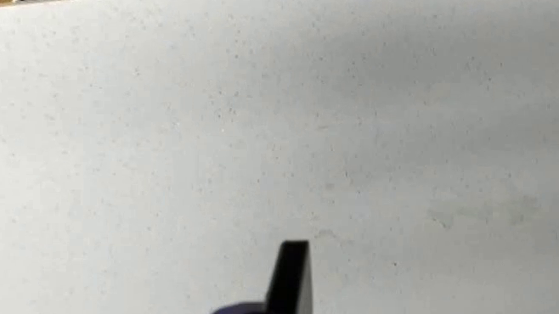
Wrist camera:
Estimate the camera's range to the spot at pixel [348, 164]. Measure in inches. 27.5 inches
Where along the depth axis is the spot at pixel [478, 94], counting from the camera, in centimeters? 66.9 centimeters
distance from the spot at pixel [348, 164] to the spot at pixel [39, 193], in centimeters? 33.7 centimeters
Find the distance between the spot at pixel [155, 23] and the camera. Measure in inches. 25.4 inches
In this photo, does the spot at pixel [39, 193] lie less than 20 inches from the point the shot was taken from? No
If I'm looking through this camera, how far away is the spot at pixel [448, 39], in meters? 0.648 meters
